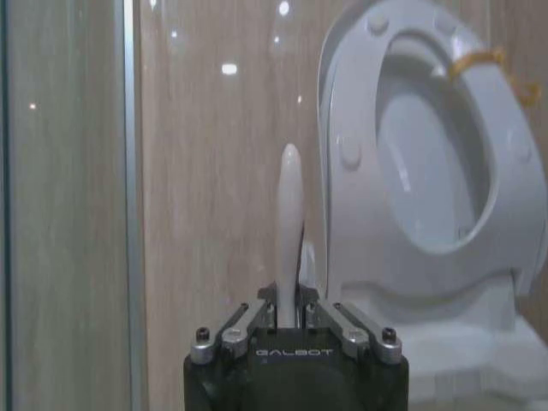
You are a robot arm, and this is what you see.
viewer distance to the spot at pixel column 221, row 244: 72.0 cm.
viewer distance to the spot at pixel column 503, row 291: 47.6 cm.
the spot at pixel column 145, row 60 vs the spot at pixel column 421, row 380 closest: The spot at pixel column 421, row 380.
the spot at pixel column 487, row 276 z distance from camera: 47.3 cm.
